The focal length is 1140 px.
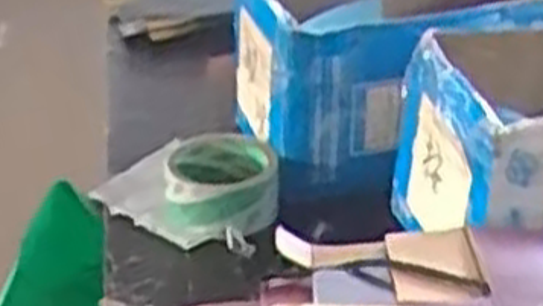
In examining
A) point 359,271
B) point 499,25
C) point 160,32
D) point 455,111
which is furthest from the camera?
point 160,32

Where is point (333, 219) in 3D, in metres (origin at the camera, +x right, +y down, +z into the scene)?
(0.048, 0.052, 0.887)

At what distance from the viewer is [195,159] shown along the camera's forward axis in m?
0.888

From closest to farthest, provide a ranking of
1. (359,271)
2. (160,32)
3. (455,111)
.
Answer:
1. (359,271)
2. (455,111)
3. (160,32)

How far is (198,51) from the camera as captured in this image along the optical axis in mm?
1060

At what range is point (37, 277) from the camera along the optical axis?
3.012 feet

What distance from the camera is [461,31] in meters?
0.825

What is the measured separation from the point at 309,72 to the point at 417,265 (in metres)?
0.247

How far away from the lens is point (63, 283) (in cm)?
93.0

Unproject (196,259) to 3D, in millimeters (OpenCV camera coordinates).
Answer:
(-55, 79, 845)

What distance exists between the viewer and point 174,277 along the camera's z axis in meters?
0.818

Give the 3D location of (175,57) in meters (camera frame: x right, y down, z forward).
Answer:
(-0.088, -0.088, 1.048)

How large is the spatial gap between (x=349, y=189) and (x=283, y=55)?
0.122m

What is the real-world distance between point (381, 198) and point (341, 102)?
0.306ft

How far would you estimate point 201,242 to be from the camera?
0.850 metres

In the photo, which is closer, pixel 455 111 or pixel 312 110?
pixel 455 111

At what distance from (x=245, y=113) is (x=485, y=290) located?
14.20 inches

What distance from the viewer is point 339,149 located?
2.866ft

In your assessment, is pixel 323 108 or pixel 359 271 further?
pixel 323 108

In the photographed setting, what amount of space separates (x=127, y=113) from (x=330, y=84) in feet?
0.850

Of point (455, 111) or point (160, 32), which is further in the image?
point (160, 32)

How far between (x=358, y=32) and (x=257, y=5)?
81 mm

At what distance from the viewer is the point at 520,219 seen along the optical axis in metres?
0.744
